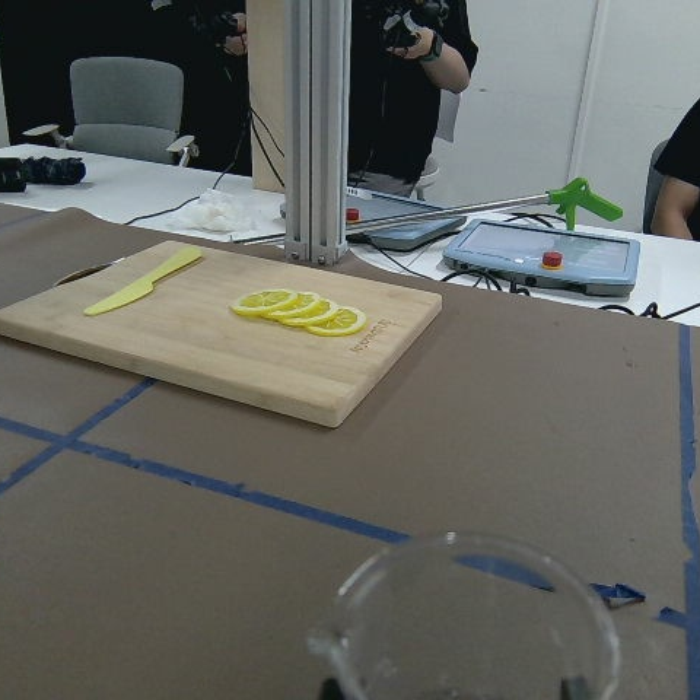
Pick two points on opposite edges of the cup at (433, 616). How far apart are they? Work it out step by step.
Actual size ≈ 14.4 cm
Opposite edges: (324, 616), (608, 616)
Size in the image = 608 − 324 = 284 px
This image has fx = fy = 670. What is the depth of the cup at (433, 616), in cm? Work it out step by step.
Distance = focal length × actual size / size in the image = 670 × 14.4 / 284 = 34.0 cm
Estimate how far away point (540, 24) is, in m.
2.318
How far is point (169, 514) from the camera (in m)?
0.393
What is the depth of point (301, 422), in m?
0.486
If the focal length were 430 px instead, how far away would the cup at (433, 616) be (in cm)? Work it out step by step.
Distance = focal length × actual size / size in the image = 430 × 14.4 / 284 = 21.8 cm
